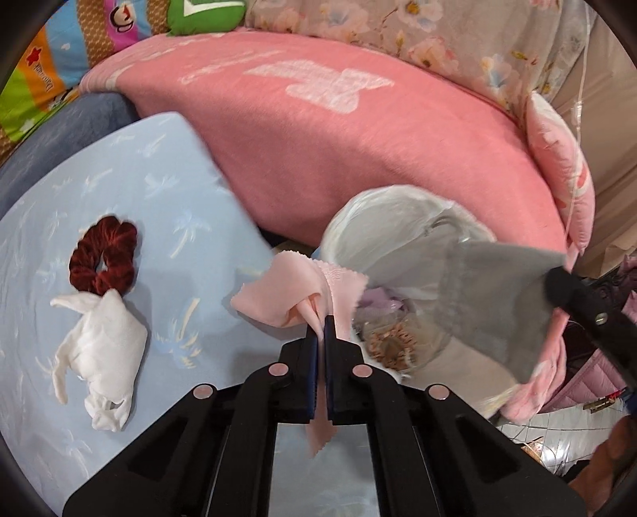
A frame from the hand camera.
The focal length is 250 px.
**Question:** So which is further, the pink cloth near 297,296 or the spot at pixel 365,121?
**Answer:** It's the spot at pixel 365,121.

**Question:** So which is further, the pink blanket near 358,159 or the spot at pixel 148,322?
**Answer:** It's the pink blanket near 358,159.

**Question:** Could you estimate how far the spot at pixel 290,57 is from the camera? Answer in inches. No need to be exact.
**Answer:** It's about 16 in away.

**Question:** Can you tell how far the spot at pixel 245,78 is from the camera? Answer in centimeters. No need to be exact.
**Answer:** Estimated at 29 cm.

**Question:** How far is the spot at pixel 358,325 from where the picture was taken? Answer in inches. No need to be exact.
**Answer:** The depth is 15 in.

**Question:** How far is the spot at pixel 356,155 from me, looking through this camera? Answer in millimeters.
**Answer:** It's 272 mm away.

